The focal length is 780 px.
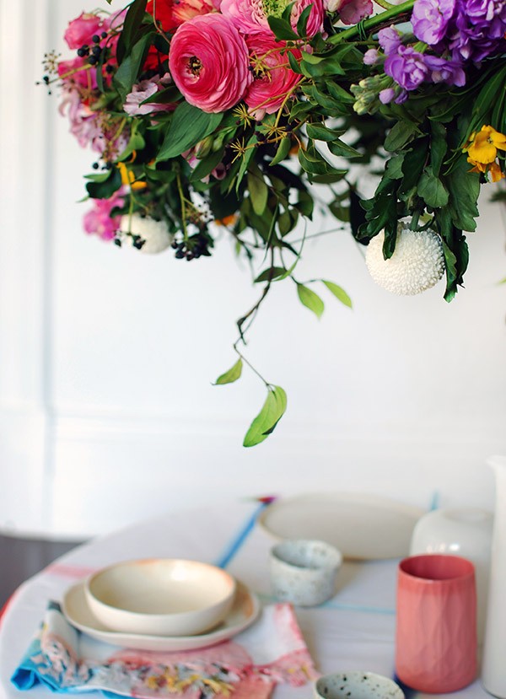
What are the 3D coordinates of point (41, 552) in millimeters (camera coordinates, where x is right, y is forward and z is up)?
(-658, 2438, -633)

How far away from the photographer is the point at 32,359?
2.42 m

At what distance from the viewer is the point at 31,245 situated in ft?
7.78

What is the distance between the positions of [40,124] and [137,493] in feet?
3.77

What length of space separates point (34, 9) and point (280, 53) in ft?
5.96

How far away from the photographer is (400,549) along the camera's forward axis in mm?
1354

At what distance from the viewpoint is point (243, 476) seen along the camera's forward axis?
2.34m

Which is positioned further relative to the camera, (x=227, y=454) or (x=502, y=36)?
(x=227, y=454)

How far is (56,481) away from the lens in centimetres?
246

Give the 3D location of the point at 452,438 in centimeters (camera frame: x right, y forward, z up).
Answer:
(56, 219, -25)

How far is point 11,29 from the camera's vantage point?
7.59 feet

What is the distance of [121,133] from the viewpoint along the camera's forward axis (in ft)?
3.17

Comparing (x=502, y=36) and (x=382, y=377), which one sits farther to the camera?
(x=382, y=377)

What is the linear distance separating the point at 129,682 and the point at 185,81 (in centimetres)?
65

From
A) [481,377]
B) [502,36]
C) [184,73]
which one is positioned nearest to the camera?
[502,36]

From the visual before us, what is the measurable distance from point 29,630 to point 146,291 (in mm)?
1402

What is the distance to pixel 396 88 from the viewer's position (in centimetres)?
63

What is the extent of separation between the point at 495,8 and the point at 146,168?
0.45m

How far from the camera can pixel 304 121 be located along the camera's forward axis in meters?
0.74

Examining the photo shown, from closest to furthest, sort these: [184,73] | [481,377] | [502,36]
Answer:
[502,36] < [184,73] < [481,377]

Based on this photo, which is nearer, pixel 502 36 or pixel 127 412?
pixel 502 36

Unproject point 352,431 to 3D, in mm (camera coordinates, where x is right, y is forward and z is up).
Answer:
(288, 2252, -235)

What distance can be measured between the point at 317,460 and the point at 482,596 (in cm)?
125
